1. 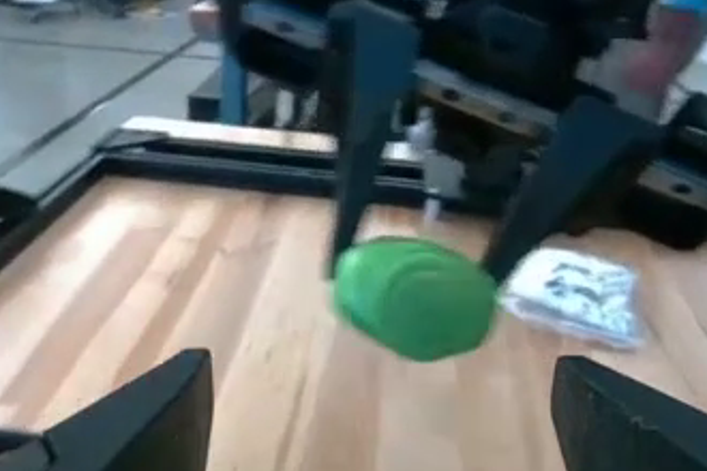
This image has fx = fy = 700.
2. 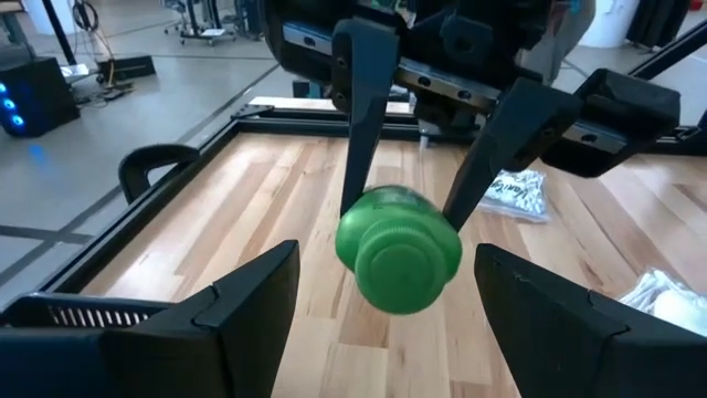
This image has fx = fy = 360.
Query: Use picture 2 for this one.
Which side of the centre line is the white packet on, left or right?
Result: right
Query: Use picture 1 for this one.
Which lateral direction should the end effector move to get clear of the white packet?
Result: left
